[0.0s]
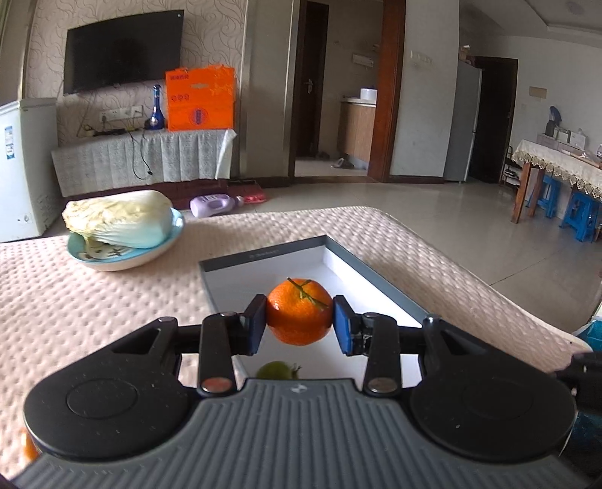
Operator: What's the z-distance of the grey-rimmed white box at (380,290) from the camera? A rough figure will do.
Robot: Roughly 30 centimetres.
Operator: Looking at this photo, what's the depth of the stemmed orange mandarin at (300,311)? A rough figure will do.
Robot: 13 centimetres.
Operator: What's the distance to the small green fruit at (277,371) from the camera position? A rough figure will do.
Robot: I'd estimate 20 centimetres.
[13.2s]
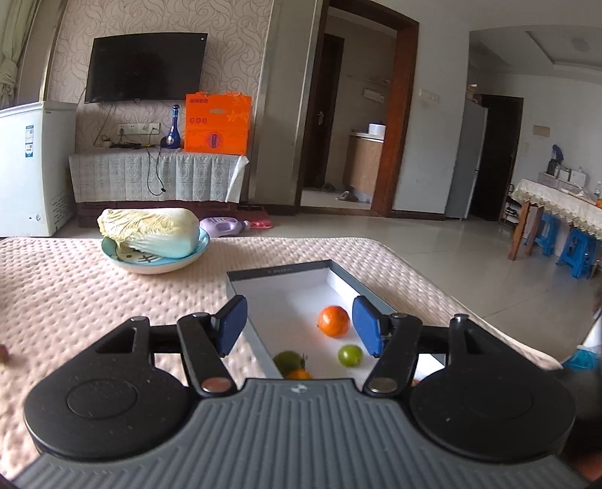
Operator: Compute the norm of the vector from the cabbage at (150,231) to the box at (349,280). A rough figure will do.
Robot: About 33 centimetres, straight-line.
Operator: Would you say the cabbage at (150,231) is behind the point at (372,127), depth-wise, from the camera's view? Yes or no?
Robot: No
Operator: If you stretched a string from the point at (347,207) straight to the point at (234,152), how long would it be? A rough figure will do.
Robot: They're about 150 centimetres apart.
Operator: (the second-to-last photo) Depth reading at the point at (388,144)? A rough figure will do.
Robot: Maybe 248 centimetres.
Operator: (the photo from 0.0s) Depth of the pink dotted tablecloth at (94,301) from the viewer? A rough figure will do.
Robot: 27 centimetres from the camera.
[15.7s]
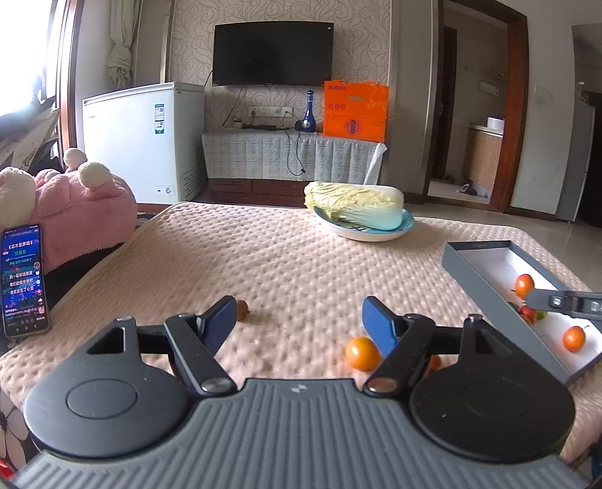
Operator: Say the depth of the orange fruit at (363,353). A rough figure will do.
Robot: Approximately 24 centimetres.
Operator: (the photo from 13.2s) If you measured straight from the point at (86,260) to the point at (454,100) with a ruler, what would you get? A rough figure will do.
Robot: Close to 331 centimetres.
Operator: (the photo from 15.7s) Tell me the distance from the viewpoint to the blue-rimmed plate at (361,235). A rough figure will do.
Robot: The camera is 48 centimetres from the blue-rimmed plate at (361,235).
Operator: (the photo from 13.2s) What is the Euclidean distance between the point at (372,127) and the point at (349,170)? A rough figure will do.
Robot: approx 68 centimetres
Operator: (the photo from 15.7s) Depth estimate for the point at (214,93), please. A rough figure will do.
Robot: I'd estimate 203 centimetres.
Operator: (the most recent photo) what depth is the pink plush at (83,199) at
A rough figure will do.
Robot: 34 centimetres from the camera.
